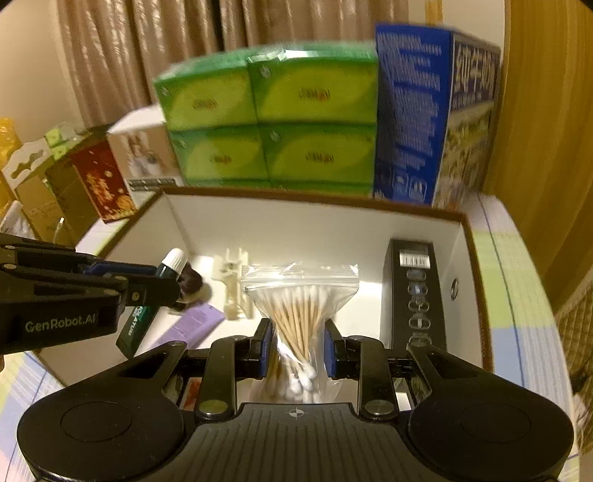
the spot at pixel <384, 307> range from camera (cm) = 26
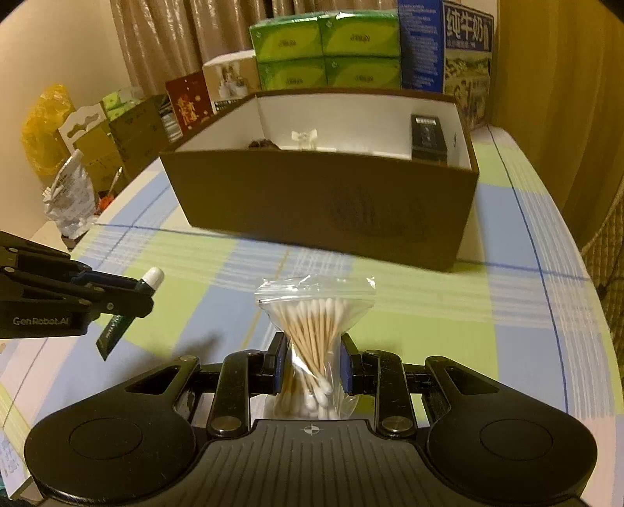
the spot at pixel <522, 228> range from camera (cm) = 31
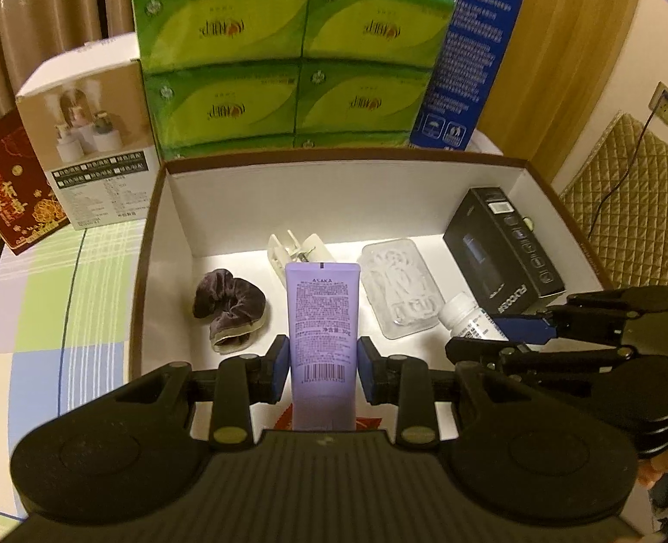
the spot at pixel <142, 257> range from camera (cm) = 16
